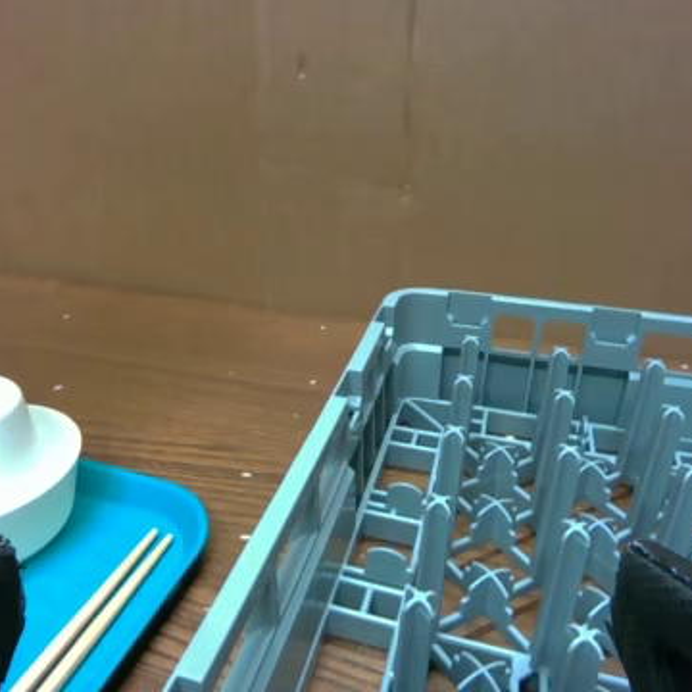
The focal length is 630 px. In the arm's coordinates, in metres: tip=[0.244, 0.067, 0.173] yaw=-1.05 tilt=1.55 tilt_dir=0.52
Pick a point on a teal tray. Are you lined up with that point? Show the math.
Teal tray: pixel (131, 502)
Going straight down, the gripper lands: below the picture
Offset right in the picture ≈ -0.113 m
Offset up in the picture ≈ 0.233 m
Picture right, in the arm's axes = (cos(yaw), sin(yaw)) = (cos(-1.05), sin(-1.05)) = (0.498, -0.867)
Picture up, in the arm's axes = (-sin(yaw), cos(yaw)) = (0.867, 0.498)
Move = offset right * picture right + offset up * picture up = -0.113 * (0.498, -0.867) + 0.233 * (0.867, 0.498) = (0.146, 0.214) m
New position = tip + move = (0.244, 0.067) + (0.146, 0.214) = (0.390, 0.281) m
Length of the move = sqrt(0.146^2 + 0.214^2) = 0.259 m
Lined up (within 0.02 m)? 0.259 >= 0.02, so no
